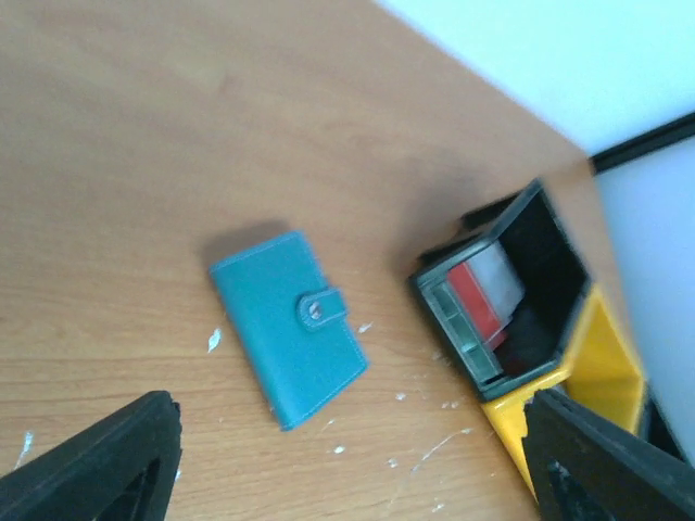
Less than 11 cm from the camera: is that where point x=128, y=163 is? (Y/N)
N.
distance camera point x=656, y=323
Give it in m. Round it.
0.69 m.
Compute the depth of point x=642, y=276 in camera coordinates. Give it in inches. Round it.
28 in.
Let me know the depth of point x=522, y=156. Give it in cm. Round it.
59 cm.
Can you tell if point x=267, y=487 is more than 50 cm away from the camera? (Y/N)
N.
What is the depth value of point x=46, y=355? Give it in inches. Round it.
8 in.
